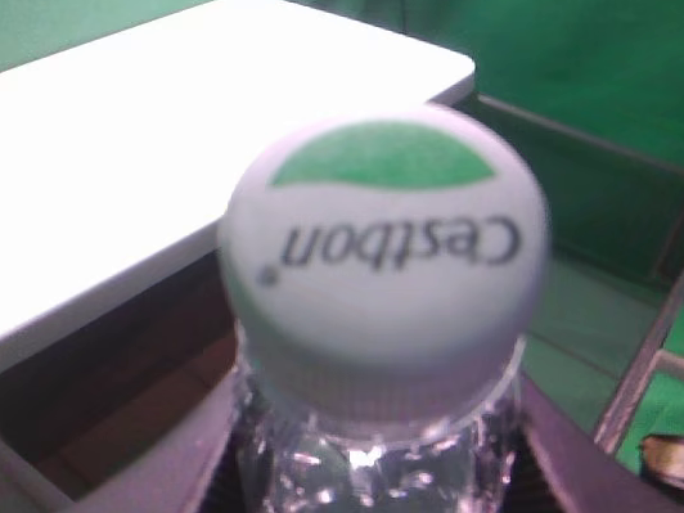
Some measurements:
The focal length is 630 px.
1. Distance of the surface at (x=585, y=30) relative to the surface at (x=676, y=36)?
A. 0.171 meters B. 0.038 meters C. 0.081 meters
C.
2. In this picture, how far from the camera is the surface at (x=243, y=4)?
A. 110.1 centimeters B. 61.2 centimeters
B.
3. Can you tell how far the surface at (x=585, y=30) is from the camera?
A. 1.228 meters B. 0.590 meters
B.
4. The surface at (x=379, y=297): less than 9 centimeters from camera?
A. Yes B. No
A.
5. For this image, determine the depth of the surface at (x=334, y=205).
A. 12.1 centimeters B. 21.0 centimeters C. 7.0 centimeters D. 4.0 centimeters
C.
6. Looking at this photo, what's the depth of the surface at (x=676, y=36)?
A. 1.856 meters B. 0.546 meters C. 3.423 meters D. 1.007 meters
B.
